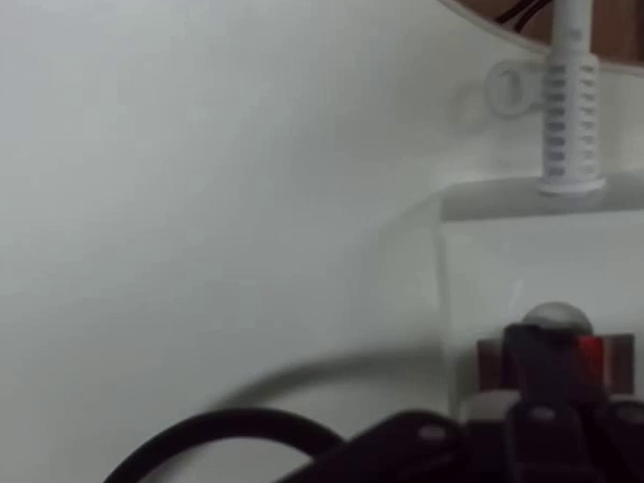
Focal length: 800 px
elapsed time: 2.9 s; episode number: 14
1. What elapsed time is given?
The elapsed time given is 2.9 s.
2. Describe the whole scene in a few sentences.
A plain white surface fills most of the view, with a curved edge at the top right and a brown area beyond it. On the right is a white box-like object with a ribbed white cable fitting coming out of its top and a red part on its face. Dark gripper parts and a curved black cable show along the bottom.
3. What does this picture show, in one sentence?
It shows a close view of a dark gripper in front of a white device with a red part and a white cable, on a white surface.
4. Which one is closer up, the white worktop at (x=27, y=168) or the point at (x=560, y=251)?
the point at (x=560, y=251)
5. Give me the range from the camera to the spot at pixel (x=564, y=118). Use millimeters.
178 mm
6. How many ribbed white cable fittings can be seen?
Just one.
